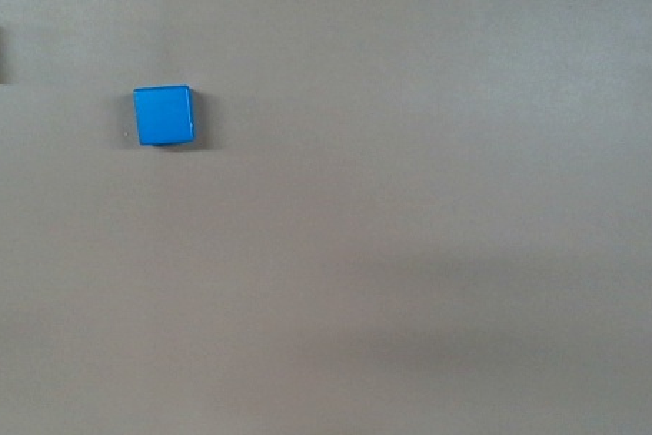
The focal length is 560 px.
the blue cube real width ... 5.3cm.
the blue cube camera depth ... 49.9cm.
